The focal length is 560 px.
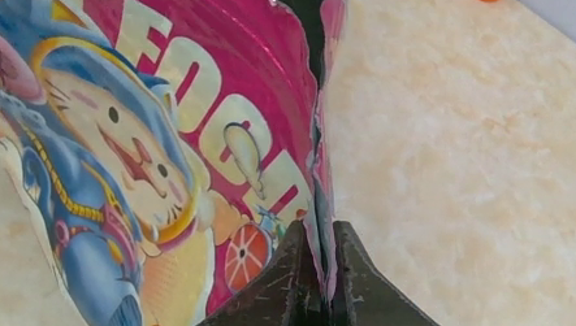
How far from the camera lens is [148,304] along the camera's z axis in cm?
22.2

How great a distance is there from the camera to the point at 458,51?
568 mm

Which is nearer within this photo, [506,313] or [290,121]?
[290,121]

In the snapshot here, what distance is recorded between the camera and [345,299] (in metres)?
0.093

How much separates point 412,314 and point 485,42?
55.6 cm

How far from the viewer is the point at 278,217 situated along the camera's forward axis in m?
0.159

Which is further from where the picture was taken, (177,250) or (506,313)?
(506,313)

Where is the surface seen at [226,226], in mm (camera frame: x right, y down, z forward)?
(-19, 20, 181)

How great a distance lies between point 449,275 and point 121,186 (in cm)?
33.5

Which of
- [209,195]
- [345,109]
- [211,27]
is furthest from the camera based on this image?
[345,109]

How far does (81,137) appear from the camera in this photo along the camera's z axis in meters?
0.221

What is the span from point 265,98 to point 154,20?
1.66 inches

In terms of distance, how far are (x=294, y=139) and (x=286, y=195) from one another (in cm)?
1.7

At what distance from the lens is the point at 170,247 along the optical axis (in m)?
0.207

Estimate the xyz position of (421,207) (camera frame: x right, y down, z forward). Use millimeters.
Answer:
(119, 39, 490)

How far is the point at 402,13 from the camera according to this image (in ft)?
1.858

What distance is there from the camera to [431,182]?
1.646ft

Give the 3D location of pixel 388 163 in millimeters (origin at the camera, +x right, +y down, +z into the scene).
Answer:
(90, 0, 497)

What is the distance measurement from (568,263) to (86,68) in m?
0.475

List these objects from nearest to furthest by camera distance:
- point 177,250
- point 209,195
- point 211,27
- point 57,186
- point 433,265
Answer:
1. point 211,27
2. point 209,195
3. point 177,250
4. point 57,186
5. point 433,265

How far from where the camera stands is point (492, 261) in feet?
1.600

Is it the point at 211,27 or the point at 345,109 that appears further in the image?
the point at 345,109

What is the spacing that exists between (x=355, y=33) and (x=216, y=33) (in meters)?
0.412
